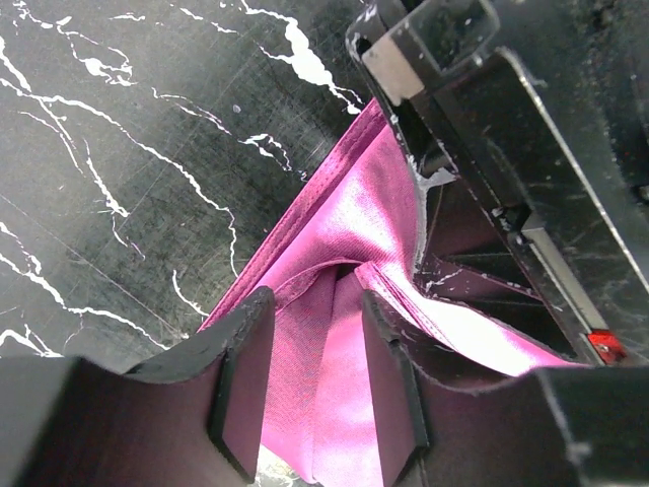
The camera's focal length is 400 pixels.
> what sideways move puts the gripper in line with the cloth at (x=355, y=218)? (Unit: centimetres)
Right by 1.4 centimetres.
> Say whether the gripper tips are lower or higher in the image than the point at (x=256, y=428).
Higher.
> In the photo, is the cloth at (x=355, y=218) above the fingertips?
Yes.
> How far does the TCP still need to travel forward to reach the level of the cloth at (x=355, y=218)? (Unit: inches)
1.2 inches.
